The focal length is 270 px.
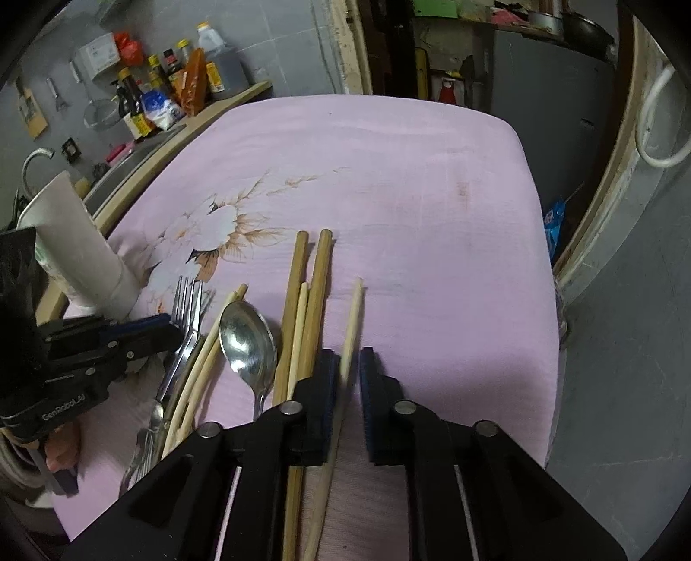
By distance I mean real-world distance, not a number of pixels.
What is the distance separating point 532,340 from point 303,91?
0.73 m

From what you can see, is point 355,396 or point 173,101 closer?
point 355,396

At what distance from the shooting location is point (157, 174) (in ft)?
1.21

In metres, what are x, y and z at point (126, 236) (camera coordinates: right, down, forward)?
(-0.269, -0.065, 0.245)

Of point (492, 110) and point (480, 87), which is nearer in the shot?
point (492, 110)

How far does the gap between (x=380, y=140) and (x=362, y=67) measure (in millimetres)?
453

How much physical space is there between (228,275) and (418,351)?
0.440 feet

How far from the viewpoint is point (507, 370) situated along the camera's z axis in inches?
4.00

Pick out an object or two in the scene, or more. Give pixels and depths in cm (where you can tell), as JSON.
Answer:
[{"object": "spoon", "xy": [248, 341], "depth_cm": 12.1}, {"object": "pale chopstick", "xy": [352, 324], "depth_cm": 12.9}, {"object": "grey floor", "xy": [626, 367]}, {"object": "cloth", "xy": [410, 173], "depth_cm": 19.1}]

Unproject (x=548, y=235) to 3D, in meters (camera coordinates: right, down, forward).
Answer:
(0.751, -0.193, 0.743)

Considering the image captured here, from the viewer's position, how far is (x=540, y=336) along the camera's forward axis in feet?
0.34

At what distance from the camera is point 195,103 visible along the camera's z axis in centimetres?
48.3

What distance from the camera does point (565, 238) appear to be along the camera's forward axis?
67.2 centimetres

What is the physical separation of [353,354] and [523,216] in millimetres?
146

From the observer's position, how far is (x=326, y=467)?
9.6 cm

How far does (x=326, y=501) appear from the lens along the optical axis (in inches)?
3.50

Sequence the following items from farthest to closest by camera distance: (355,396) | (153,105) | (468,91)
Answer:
(468,91) → (153,105) → (355,396)

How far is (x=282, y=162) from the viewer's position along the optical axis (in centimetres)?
23.2
